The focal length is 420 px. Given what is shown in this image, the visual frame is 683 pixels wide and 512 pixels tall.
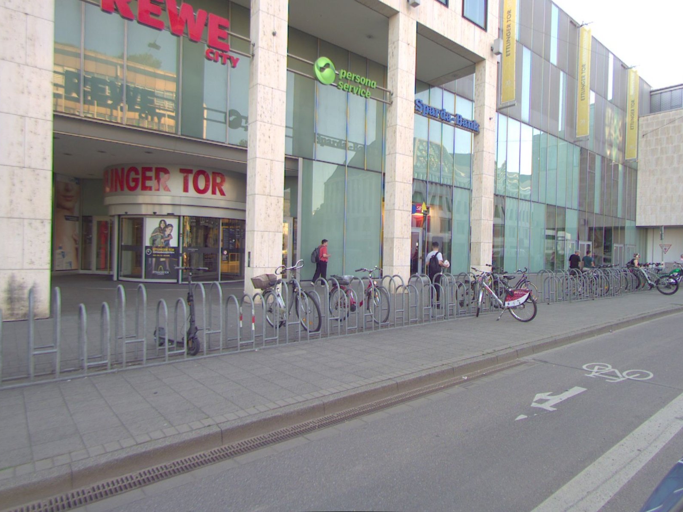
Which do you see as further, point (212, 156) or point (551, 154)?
point (551, 154)

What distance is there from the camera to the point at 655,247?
132 ft

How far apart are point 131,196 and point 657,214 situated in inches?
1653

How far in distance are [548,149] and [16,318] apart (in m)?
28.6

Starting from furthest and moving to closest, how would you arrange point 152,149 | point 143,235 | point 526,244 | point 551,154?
point 551,154 → point 526,244 → point 143,235 → point 152,149

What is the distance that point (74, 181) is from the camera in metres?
19.1

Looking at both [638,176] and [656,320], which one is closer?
[656,320]

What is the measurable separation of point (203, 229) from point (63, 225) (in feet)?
18.9

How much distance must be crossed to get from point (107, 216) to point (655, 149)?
43379 mm

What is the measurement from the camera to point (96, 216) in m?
19.2

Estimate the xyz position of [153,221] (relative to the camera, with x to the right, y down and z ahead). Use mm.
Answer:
(-6813, -1216, 15519)

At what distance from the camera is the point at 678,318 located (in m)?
9.82

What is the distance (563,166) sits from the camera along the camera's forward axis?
28638mm

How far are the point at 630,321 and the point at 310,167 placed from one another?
11.1 meters

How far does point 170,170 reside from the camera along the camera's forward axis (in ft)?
49.3

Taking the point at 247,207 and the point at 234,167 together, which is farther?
the point at 234,167

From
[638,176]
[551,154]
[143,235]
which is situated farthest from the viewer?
[638,176]

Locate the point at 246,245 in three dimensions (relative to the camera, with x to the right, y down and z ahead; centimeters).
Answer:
(-249, -26, 1122)

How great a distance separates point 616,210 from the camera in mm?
39813

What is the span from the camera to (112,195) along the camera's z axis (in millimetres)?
15639

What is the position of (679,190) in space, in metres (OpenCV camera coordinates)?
(29.29, -5.50, 35.95)

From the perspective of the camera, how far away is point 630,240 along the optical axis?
36736 millimetres

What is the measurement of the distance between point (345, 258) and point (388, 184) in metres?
3.90
